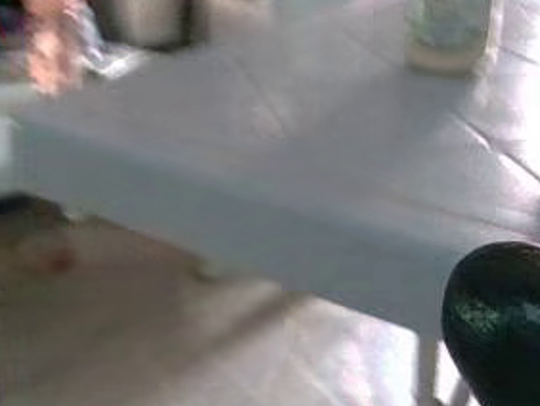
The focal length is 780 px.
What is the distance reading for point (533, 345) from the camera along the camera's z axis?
0.286 feet

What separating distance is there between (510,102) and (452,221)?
0.608 feet

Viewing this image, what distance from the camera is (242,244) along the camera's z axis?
0.345m

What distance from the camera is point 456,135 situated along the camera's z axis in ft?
1.430

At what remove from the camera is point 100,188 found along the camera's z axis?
376mm

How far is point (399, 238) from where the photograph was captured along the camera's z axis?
319 mm

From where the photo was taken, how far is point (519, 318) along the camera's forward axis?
0.294 ft

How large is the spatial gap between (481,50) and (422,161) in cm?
16.7

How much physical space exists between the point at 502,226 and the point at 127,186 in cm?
16.7

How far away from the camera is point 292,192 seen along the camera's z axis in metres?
0.349

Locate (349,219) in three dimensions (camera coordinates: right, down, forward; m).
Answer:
(0.032, 0.007, 0.330)

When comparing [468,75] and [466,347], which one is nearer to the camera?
[466,347]

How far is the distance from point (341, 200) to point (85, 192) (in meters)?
0.127

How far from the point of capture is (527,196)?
1.210 ft

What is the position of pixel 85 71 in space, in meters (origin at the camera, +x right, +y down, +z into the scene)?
(-0.322, -0.229, 1.337)

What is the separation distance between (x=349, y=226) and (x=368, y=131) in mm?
120

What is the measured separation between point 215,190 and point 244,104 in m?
0.126

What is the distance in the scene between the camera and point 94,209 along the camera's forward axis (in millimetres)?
380

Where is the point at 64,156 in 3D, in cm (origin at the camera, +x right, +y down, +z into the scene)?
(-10.3, -2.4, 38.4)
